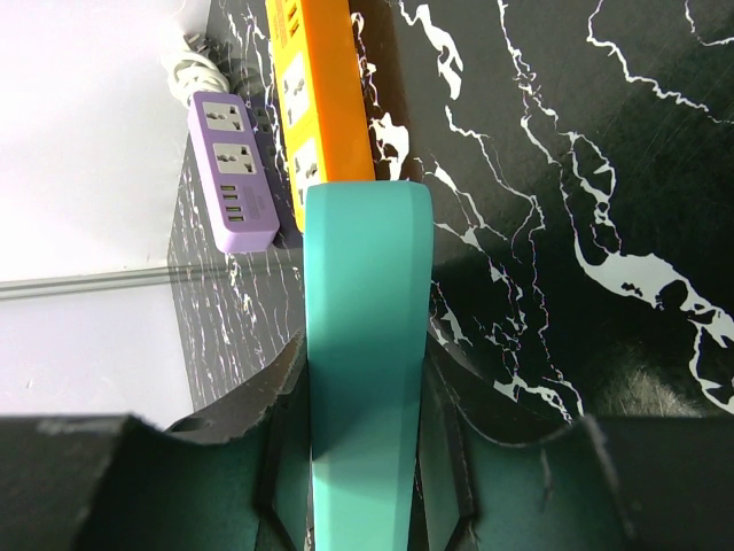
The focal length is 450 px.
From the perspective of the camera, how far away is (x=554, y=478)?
0.041m

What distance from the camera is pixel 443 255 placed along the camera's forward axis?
0.211 meters

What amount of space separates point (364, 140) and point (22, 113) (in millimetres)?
546

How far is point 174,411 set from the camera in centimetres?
93.7

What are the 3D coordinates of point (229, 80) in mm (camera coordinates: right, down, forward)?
(-149, -210, 470)

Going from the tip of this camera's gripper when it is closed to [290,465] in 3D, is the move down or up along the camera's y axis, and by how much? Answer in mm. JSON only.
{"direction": "down", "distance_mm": 19}

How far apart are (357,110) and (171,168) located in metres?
0.597

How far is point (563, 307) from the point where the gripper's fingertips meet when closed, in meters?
0.072

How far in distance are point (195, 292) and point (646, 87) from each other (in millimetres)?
734

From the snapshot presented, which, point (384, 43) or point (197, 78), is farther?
point (197, 78)

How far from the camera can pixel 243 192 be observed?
384 mm

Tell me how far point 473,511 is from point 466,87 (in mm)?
170

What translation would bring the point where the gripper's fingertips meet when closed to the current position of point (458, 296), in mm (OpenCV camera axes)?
(41, -12, 57)

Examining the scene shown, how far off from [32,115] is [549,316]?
2.211 ft

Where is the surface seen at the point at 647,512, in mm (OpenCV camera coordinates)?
(19, 16, 30)

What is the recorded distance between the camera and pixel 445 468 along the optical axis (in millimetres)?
80

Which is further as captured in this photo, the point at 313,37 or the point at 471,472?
the point at 313,37

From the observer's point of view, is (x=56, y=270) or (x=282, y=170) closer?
(x=282, y=170)

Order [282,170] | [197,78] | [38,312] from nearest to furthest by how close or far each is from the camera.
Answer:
[282,170] → [197,78] → [38,312]

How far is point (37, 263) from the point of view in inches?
34.11

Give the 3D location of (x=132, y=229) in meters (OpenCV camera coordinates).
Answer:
(-0.465, -0.100, 0.868)

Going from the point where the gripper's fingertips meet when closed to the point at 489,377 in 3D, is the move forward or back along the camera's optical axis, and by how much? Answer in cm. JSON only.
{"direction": "forward", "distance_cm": 4.6}

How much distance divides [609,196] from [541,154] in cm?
3.0

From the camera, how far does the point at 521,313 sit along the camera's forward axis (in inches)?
6.93

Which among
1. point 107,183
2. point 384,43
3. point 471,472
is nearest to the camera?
point 471,472

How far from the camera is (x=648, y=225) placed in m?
0.132

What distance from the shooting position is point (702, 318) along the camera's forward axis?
12.2 centimetres
